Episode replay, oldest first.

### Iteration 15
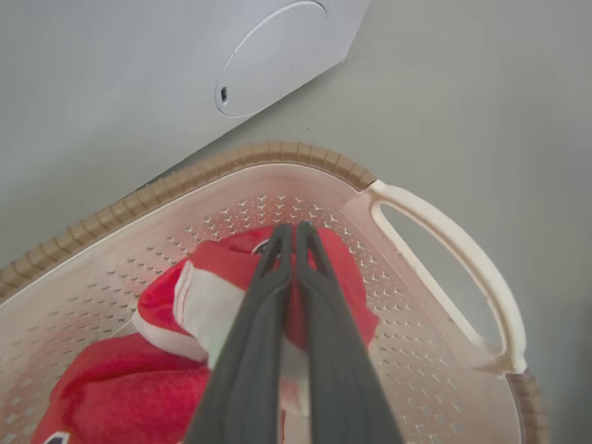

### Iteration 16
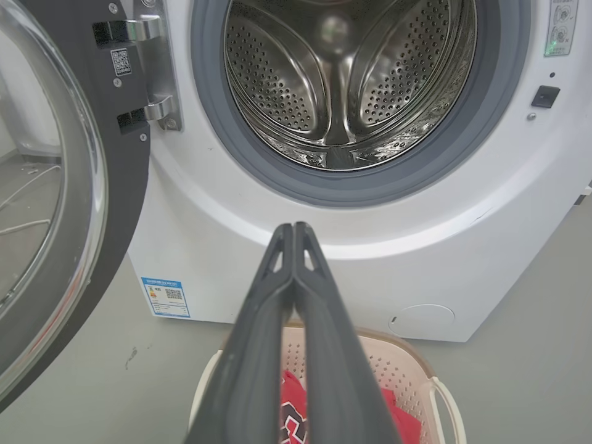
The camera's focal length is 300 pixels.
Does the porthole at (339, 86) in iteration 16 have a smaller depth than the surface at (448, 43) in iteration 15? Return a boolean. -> false
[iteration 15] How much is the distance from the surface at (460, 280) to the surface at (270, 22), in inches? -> ~11.6 inches
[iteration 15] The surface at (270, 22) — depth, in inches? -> ~7.7 inches
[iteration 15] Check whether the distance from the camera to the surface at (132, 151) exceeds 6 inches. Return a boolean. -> true
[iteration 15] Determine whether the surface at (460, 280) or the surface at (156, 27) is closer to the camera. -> the surface at (156, 27)
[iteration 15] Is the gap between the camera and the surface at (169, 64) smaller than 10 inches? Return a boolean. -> true
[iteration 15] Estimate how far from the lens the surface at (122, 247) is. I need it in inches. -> ~6.8 inches
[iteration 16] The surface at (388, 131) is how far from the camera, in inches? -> ~29.0 inches
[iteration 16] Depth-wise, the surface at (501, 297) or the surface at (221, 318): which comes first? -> the surface at (501, 297)
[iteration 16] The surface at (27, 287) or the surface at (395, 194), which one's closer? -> the surface at (27, 287)
